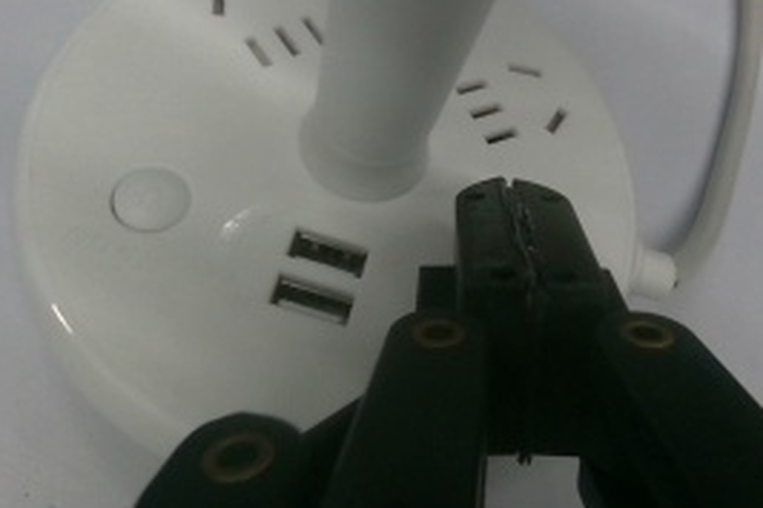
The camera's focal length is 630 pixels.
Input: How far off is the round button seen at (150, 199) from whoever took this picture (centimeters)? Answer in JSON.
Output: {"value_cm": 10.2}
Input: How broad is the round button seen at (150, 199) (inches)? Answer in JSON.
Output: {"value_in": 0.5}
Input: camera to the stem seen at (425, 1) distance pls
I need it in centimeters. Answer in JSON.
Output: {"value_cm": 6.2}
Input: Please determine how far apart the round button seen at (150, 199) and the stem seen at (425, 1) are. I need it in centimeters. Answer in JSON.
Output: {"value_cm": 6.5}
